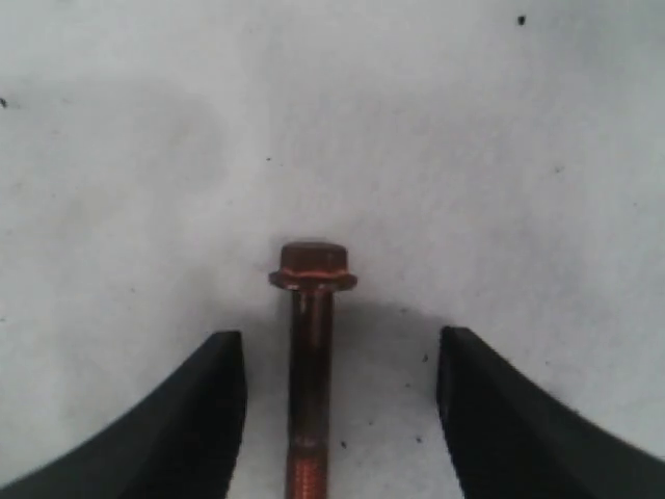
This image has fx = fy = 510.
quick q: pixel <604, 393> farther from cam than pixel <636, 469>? yes
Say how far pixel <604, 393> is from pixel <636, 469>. 74 millimeters
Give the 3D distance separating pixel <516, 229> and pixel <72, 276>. 115 millimeters
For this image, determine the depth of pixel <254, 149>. 132 millimeters
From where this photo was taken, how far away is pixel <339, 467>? 132 millimeters
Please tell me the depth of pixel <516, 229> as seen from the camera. 131 millimeters
